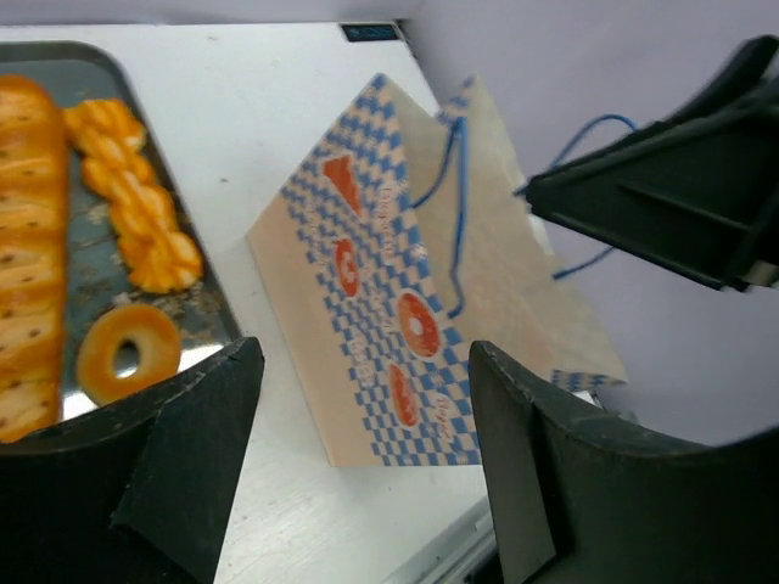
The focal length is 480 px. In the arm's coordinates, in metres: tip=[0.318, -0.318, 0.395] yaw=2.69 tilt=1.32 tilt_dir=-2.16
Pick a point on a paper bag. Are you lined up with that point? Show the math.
Paper bag: pixel (398, 252)
Going straight down, the gripper lands at: (186, 447)
Offset right in the picture ~ 0.083 m
Offset up in the picture ~ 0.111 m
Picture right, in the arm's axes = (cos(yaw), sin(yaw)) = (cos(2.69), sin(2.69)) = (-0.900, 0.436)
Picture up, in the arm's axes = (-sin(yaw), cos(yaw)) = (-0.436, -0.900)
Move = offset right * picture right + offset up * picture up = 0.083 * (-0.900, 0.436) + 0.111 * (-0.436, -0.900) = (-0.123, -0.064) m
Target = tip + move = (0.318, -0.318) + (-0.123, -0.064) = (0.195, -0.382) m
Length of the move = sqrt((-0.123)**2 + (-0.064)**2) = 0.139 m
Lined up (within 0.02 m)? 0.139 >= 0.02, so no
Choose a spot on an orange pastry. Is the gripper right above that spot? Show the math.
Orange pastry: pixel (33, 151)
Going straight down, the gripper lands at: (186, 447)
Offset right in the picture ~ -0.177 m
Offset up in the picture ~ 0.239 m
Picture right, in the arm's axes = (cos(yaw), sin(yaw)) = (cos(2.69), sin(2.69)) = (-0.900, 0.436)
Picture up, in the arm's axes = (-sin(yaw), cos(yaw)) = (-0.436, -0.900)
Move = offset right * picture right + offset up * picture up = -0.177 * (-0.900, 0.436) + 0.239 * (-0.436, -0.900) = (0.055, -0.292) m
Target = tip + move = (0.318, -0.318) + (0.055, -0.292) = (0.373, -0.610) m
Length of the move = sqrt(0.055**2 + (-0.292)**2) = 0.297 m
Lined up (within 0.02 m)? 0.297 >= 0.02, so no
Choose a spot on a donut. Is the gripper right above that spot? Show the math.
Donut: pixel (141, 325)
Going straight down, the gripper lands at: (186, 447)
Offset right in the picture ~ -0.061 m
Offset up in the picture ~ 0.100 m
Picture right, in the arm's axes = (cos(yaw), sin(yaw)) = (cos(2.69), sin(2.69)) = (-0.900, 0.436)
Picture up, in the arm's axes = (-sin(yaw), cos(yaw)) = (-0.436, -0.900)
Move = offset right * picture right + offset up * picture up = -0.061 * (-0.900, 0.436) + 0.100 * (-0.436, -0.900) = (0.011, -0.117) m
Target = tip + move = (0.318, -0.318) + (0.011, -0.117) = (0.329, -0.435) m
Length of the move = sqrt(0.011**2 + (-0.117)**2) = 0.118 m
Lined up (within 0.02 m)? 0.118 >= 0.02, so no
